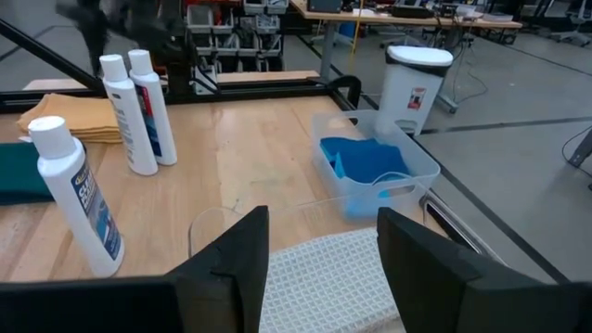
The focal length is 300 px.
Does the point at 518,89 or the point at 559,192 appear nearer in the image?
the point at 559,192

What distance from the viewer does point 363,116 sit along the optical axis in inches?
21.56

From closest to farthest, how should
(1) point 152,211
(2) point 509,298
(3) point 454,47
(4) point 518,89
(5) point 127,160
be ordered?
(2) point 509,298 < (1) point 152,211 < (5) point 127,160 < (3) point 454,47 < (4) point 518,89

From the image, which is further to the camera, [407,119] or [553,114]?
[553,114]

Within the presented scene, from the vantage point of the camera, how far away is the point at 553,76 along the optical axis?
3.80 meters

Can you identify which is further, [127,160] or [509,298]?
[127,160]

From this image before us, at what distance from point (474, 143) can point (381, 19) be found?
46.85 inches

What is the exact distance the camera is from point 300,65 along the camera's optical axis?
3439 millimetres

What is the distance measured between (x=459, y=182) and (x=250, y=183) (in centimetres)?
181.6

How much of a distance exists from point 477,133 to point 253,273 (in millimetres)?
2843

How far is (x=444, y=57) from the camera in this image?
206.6cm

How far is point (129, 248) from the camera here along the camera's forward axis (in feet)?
1.21

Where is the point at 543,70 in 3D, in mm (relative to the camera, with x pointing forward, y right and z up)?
(3948, 3284, 1270)

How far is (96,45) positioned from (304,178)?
0.39 m

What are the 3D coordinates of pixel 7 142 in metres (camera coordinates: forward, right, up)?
(0.531, -0.511, 0.043)

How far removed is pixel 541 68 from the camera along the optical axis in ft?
13.18

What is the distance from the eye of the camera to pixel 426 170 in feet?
1.40

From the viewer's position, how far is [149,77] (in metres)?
0.43

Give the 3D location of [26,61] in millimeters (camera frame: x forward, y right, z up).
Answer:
(2992, -2691, 1047)

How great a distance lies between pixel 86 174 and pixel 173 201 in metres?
0.16

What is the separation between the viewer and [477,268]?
0.06 metres

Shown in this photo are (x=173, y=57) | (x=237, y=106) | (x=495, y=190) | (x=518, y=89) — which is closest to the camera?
(x=173, y=57)

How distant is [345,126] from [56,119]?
0.42 meters
